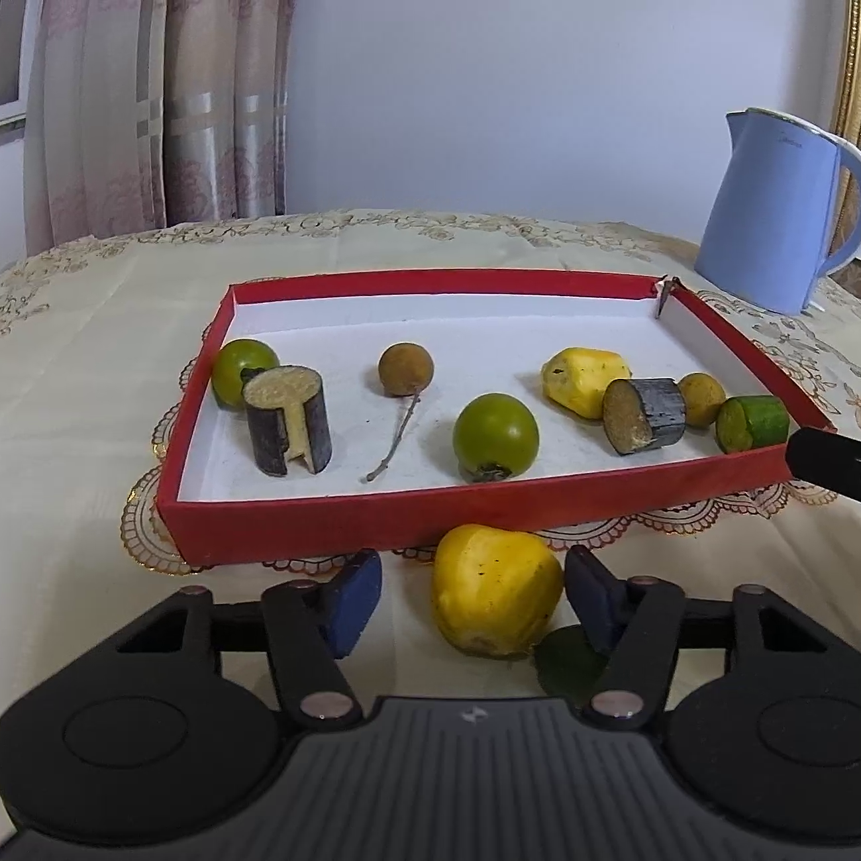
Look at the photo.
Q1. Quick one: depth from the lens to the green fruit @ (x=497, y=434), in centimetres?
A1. Estimated at 19.0 cm.

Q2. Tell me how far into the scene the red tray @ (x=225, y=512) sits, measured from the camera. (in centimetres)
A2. Depth: 14.0 cm.

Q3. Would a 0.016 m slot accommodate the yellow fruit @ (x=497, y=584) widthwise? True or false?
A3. false

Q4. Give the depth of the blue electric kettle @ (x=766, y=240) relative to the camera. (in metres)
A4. 0.447 m or so.

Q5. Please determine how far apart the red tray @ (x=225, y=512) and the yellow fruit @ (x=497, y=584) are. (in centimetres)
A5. About 8.7 cm.

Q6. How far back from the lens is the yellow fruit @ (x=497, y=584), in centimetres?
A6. The camera is 14.3 cm from the yellow fruit @ (x=497, y=584).

